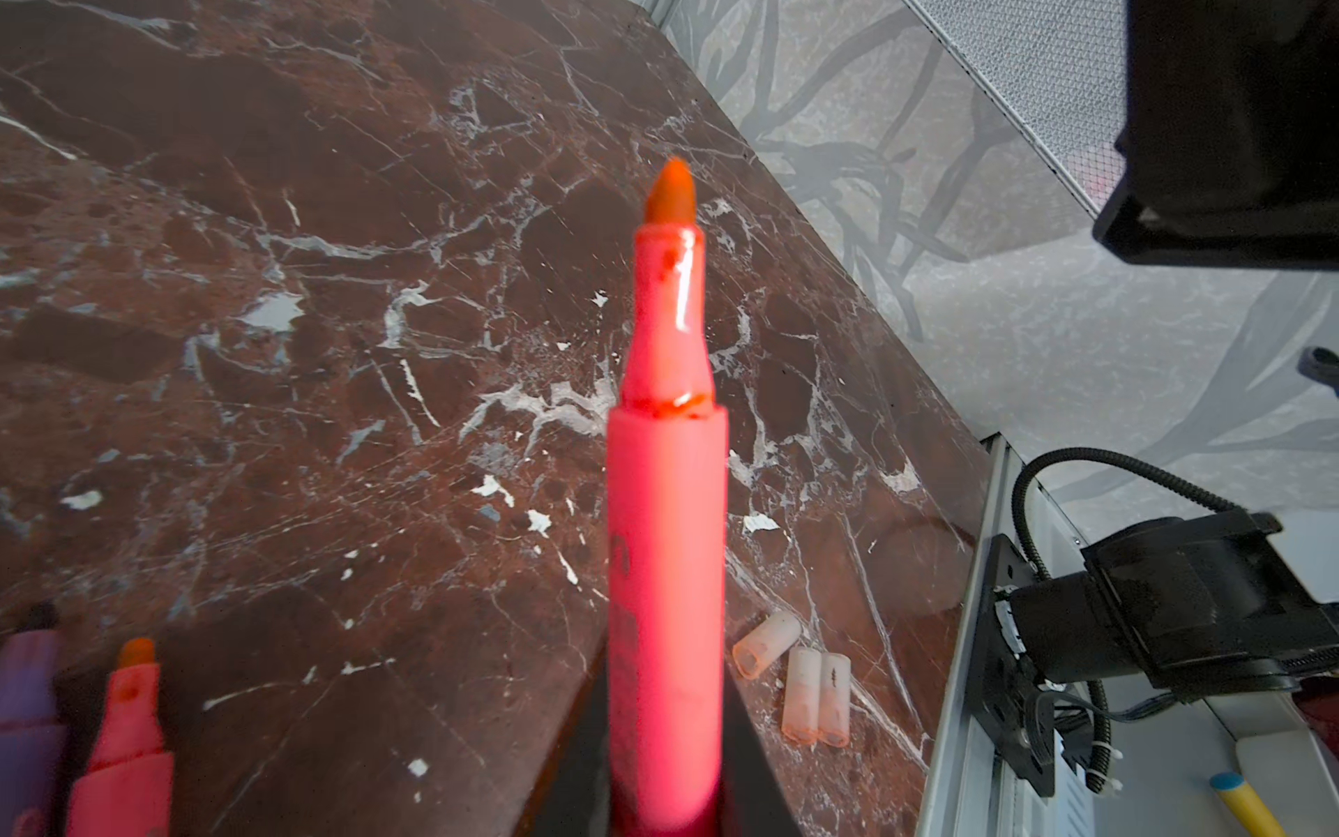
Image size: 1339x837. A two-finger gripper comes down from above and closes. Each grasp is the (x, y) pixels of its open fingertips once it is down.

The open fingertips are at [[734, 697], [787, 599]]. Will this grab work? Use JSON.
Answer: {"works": true}

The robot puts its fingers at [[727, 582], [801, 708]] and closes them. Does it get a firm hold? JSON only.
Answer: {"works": false, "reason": "blocked"}

